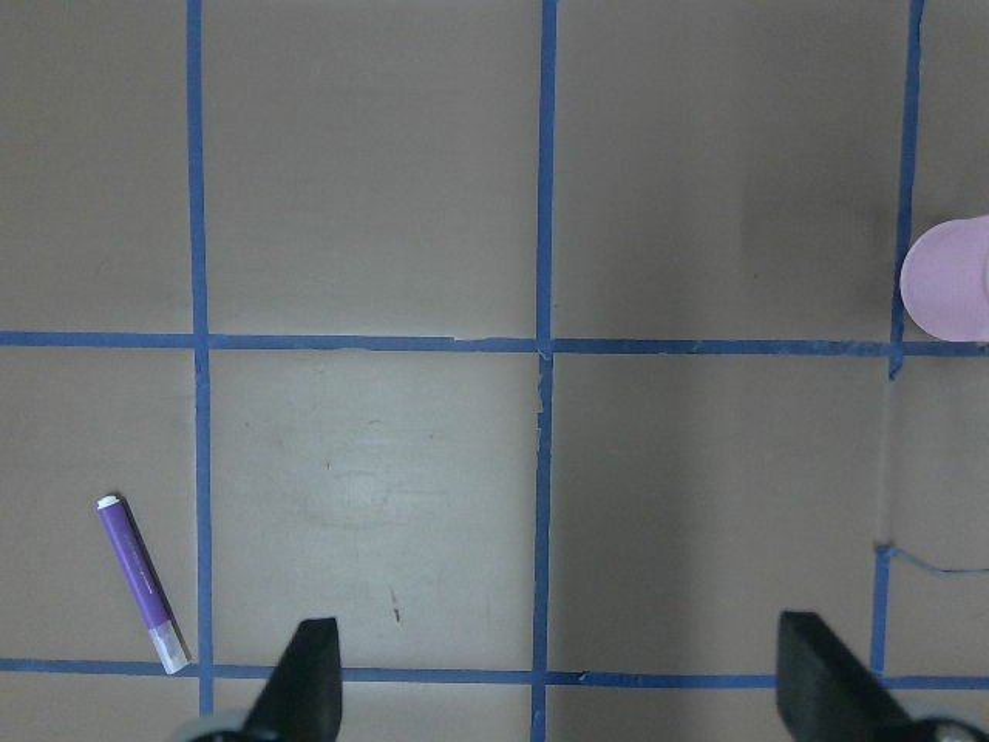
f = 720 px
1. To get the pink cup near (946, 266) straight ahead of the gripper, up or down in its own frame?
up
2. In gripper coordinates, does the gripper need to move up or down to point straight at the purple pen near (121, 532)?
down
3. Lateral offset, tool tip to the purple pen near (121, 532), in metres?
0.282 metres to the left
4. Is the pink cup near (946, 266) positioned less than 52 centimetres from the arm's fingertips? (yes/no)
yes
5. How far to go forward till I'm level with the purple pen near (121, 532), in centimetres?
approx. 33.6 centimetres
